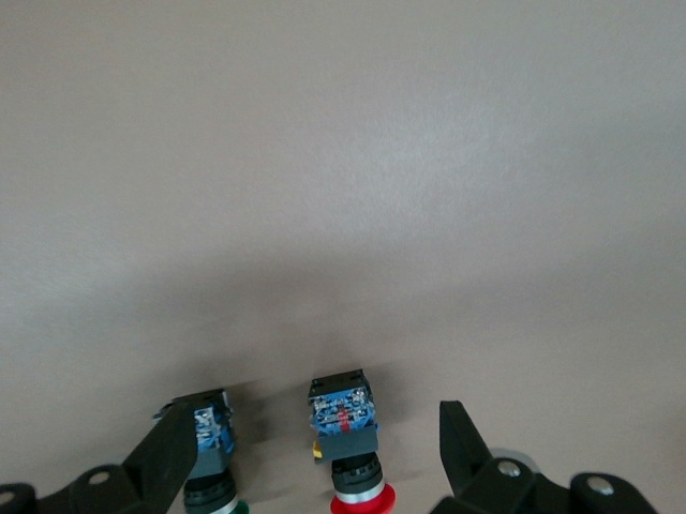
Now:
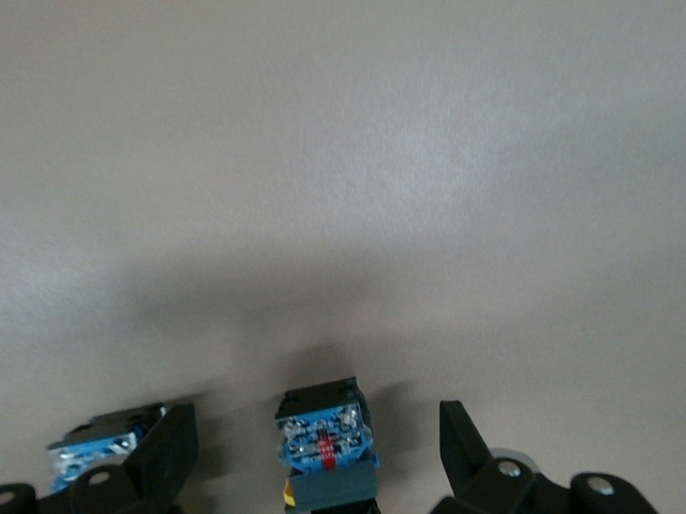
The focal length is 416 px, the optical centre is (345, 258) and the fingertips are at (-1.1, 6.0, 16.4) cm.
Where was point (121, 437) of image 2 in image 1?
[203, 410]
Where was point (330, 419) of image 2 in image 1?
[346, 397]
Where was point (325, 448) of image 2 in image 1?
[342, 417]
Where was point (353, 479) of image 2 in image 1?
[361, 438]
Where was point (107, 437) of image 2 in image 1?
[194, 409]
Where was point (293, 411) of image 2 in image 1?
[319, 393]
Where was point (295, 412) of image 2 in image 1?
[321, 393]
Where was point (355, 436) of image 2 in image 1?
[363, 409]
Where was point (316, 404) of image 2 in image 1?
[335, 387]
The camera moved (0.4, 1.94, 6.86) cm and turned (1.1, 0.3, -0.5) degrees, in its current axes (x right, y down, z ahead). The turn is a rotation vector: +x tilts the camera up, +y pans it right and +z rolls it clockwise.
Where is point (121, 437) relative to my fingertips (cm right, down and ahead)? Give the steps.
In image 1: (203, 410)
Lens distortion: small
Without the rotation = (203, 410) rotated by (-1.1, -0.3, 0.5) degrees = (198, 418)
Disparity in x = 198 - 121 = 77 px
Pixels from centre = 198 - 345 = -147 px
Depth = (focal length * move right - pixels from centre * move ahead) / disparity = (416 * 0.4 - (-147) * 6.86) / 77 = (166.4 - (-1008.42)) / 77 = 1174.82 / 77 = 15.3 cm
Right of the camera = (x - centre x) * depth / focal length = (121 - 345) * 15.3 / 416 = -8.2 cm
Down from the camera = (y - centre y) * depth / focal length = (437 - 258) * 15.3 / 416 = 6.6 cm
Offset = (right, down, depth) - fingertips = (-8.2, 6.6, 15.3) - (-1.1, 6.0, 16.4) = (-7.1, 0.6, -1.1) cm
Between the fingers? no
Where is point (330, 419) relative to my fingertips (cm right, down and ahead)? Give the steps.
In image 1: (346, 397)
Lens distortion: small, but the point shifts too little to triangulate reliably
Depth ≈ 15.7 cm
Right of the camera = (x - centre x) * depth / focal length = (330 - 345) * 15.7 / 416 = -0.6 cm
Down from the camera = (y - centre y) * depth / focal length = (419 - 258) * 15.7 / 416 = 6.1 cm
Offset = (right, down, depth) - fingertips = (-0.6, 6.1, 15.7) - (-1.1, 6.0, 16.4) = (0.5, 0.1, -0.7) cm
Between the fingers? yes
